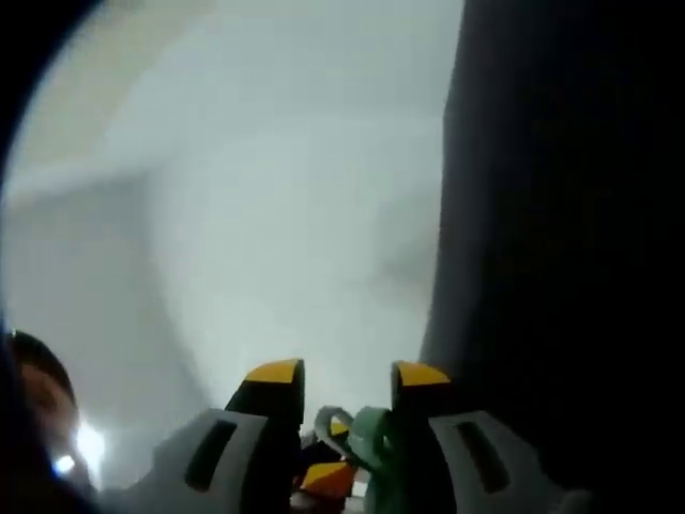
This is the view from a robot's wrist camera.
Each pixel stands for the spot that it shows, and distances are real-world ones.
How far are the spot at (375,93) and the spot at (408,308) from each other? No need to be exact.
Answer: Around 0.63 m, point to point.
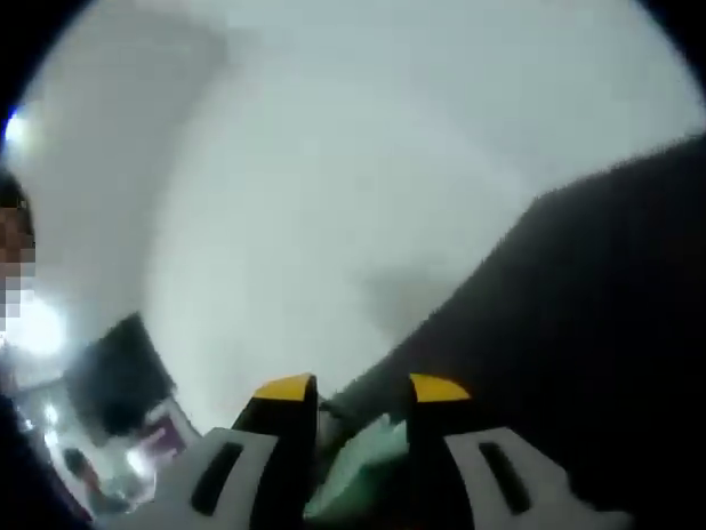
How far are the spot at (162,163) and the spot at (325,314) from each other? No need to be exact.
Answer: Around 1.35 m, point to point.
